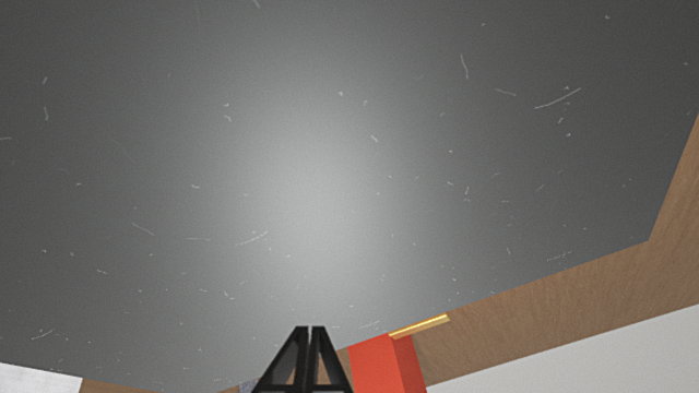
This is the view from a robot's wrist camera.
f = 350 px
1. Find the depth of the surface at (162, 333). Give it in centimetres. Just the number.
30.1
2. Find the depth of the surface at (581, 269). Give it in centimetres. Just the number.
227.2
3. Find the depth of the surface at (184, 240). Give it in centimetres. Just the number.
21.7
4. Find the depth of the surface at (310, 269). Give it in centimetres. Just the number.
26.6
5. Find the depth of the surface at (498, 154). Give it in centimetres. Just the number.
20.8
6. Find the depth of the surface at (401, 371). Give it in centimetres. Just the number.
186.9
